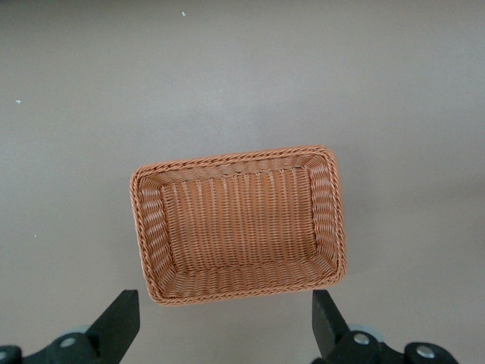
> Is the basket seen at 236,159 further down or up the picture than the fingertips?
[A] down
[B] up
B
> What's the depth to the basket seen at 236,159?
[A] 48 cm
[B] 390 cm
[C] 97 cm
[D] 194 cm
A
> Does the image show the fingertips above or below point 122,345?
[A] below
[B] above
B
